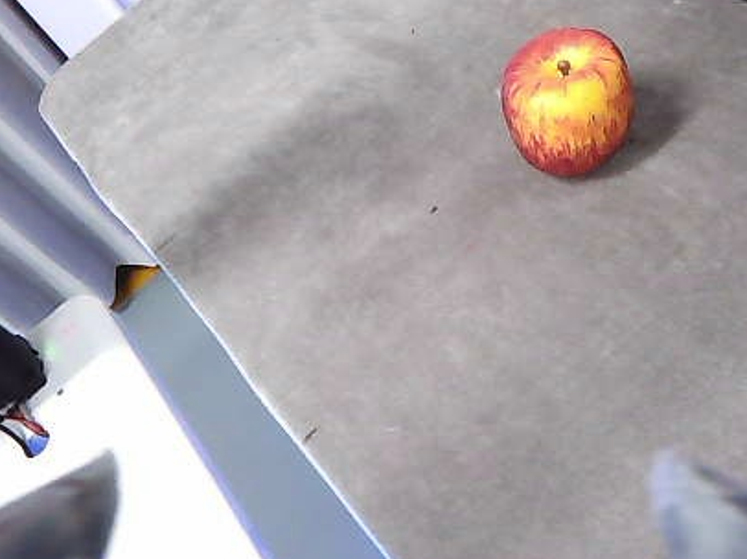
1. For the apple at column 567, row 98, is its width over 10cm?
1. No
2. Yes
1.
